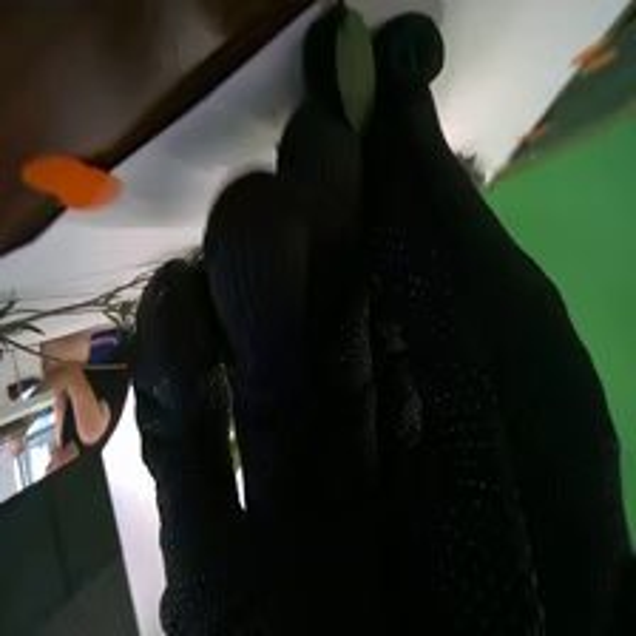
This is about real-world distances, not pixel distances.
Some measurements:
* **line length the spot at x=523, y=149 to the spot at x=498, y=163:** 2 cm
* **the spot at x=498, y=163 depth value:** 31 cm
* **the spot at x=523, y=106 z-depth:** 19 cm
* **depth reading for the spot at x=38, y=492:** 64 cm
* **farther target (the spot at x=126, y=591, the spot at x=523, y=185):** the spot at x=126, y=591
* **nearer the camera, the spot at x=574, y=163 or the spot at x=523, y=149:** the spot at x=523, y=149
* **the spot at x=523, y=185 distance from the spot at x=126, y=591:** 94 cm
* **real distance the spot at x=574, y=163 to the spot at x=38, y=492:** 101 cm
